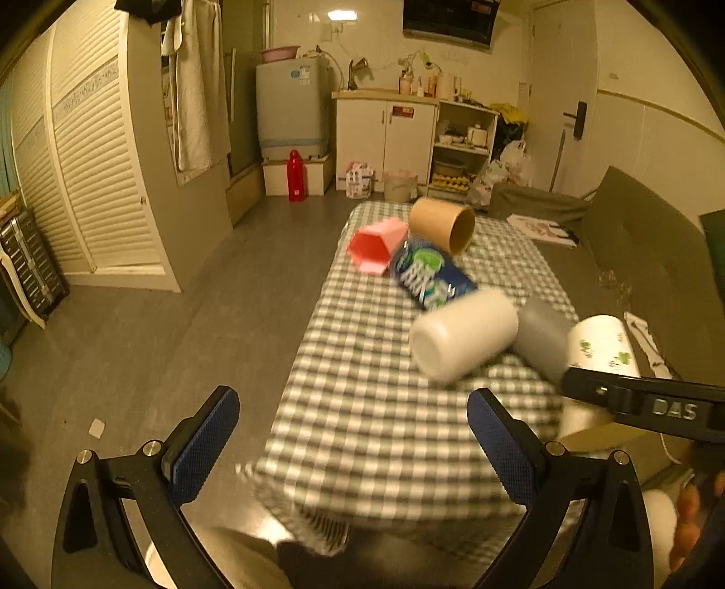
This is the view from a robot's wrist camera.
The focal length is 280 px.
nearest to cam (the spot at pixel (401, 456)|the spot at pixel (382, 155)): The spot at pixel (401, 456).
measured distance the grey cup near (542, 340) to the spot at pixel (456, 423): 5.0 inches.
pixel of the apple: Not visible.
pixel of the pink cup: (374, 245)
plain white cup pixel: (462, 335)
